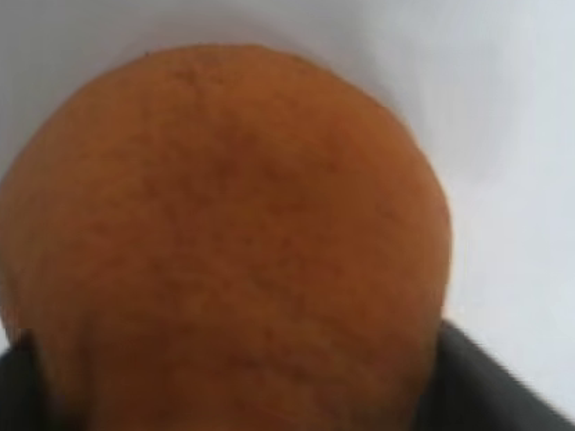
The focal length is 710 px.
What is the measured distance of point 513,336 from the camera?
165 millimetres

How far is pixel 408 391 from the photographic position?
0.10 metres

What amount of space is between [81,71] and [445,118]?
0.07 m

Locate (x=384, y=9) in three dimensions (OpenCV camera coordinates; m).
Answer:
(0.018, -0.038, 0.132)

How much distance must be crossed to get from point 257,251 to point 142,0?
2.37 inches

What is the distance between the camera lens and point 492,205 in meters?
0.15

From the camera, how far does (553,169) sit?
146 millimetres

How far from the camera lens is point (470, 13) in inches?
5.20

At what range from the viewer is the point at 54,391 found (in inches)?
3.79

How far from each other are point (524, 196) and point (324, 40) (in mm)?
52

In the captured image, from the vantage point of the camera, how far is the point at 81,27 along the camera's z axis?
0.439ft

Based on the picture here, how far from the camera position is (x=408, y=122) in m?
0.14

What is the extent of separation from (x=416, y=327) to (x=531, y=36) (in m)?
0.06

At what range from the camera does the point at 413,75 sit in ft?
0.45

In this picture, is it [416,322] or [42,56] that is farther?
[42,56]

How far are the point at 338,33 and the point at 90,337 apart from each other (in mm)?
73

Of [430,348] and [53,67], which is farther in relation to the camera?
[53,67]

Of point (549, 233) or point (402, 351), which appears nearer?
point (402, 351)

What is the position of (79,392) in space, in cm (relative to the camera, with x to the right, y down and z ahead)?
(-2.8, 2.4, 9.5)

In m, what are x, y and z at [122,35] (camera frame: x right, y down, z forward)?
(-0.032, -0.035, 0.134)

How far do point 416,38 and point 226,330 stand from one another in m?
0.07
